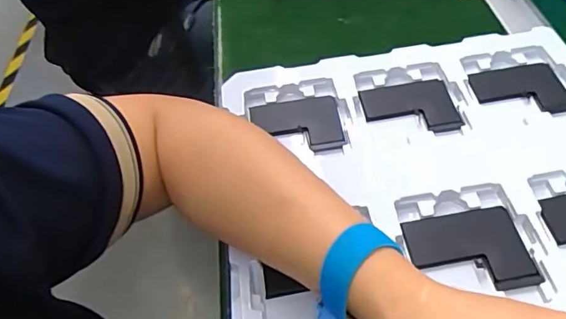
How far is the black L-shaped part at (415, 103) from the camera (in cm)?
42.5
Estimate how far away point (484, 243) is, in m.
0.331
